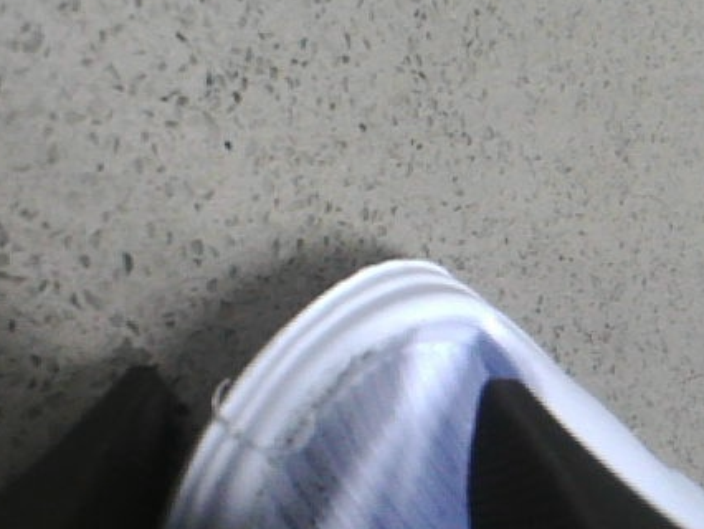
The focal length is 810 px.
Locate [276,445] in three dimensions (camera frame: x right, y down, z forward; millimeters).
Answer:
(-10, 24, 111)

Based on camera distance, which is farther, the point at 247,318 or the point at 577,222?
the point at 577,222

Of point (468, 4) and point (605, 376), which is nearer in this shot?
point (468, 4)

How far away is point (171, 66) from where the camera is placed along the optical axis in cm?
13.2

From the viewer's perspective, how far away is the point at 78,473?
0.280 feet

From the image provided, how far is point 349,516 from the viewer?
13.2cm

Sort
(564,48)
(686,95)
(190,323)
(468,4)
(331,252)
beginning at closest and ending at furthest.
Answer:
(190,323) → (331,252) → (468,4) → (564,48) → (686,95)

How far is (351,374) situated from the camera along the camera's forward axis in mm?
126

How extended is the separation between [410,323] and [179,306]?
0.038 meters

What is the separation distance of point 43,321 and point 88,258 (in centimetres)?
1.1

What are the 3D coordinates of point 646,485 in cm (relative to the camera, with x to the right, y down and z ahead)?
(5.6, 4.1, 16.1)

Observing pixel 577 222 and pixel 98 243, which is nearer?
pixel 98 243

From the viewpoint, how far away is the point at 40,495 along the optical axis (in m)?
0.081

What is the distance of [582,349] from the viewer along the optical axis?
22.6 cm

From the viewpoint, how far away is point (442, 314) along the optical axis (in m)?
0.142

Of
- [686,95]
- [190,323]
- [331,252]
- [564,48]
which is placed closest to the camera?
[190,323]

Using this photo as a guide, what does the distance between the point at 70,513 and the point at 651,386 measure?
212mm

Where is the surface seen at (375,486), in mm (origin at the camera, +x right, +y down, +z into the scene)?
(4, 36, 136)

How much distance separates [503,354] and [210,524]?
6.8 centimetres

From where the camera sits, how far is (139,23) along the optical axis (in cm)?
12.7

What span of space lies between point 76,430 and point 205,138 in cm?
5.9

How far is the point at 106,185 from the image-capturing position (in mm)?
124
